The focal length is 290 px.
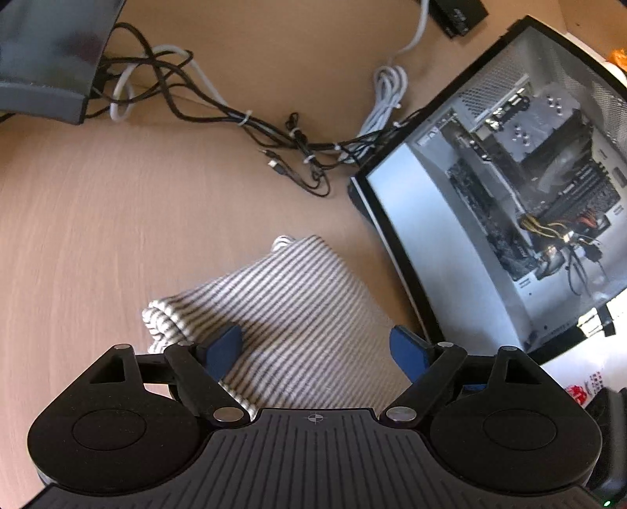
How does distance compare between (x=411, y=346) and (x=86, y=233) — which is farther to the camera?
(x=86, y=233)

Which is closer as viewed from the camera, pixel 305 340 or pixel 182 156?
pixel 305 340

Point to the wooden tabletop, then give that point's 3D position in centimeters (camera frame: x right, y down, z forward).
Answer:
(98, 219), at (-15.6, -2.6, 16.7)

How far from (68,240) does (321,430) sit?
19.4 centimetres

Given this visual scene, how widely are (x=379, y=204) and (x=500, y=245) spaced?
0.588 feet

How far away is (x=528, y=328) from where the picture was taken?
0.798 feet

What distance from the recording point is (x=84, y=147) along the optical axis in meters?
0.18

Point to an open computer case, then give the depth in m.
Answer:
[521, 188], 0.273 m

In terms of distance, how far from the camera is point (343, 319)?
0.17m

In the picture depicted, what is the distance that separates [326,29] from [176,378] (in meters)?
0.38

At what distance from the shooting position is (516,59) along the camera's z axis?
0.25m

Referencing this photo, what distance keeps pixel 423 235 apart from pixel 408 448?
33.0 cm

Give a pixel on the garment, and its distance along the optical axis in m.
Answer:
(282, 309), 0.156 m

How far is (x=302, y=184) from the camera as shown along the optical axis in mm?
367

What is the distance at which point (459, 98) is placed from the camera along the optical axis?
329 millimetres

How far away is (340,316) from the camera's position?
6.84 inches

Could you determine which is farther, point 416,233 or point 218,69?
point 416,233

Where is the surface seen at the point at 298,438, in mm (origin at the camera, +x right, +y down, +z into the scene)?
(-4, 38, 53)

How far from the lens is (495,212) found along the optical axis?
31.0 cm

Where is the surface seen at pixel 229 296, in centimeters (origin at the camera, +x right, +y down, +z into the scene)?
(-4.4, 2.1, 14.3)
